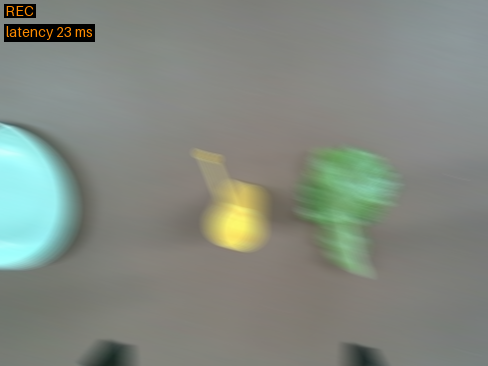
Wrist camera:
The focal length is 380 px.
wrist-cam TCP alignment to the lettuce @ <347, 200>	right by 120 millimeters; up by 40 millimeters
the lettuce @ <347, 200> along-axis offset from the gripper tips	344 millimeters
